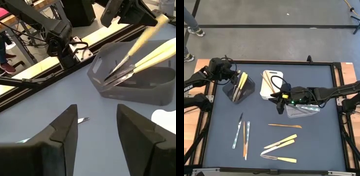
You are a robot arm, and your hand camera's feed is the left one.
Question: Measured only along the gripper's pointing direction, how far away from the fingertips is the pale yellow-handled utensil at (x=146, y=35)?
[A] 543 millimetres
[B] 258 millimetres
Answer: [B]

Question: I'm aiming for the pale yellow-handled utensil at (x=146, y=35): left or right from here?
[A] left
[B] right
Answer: [B]

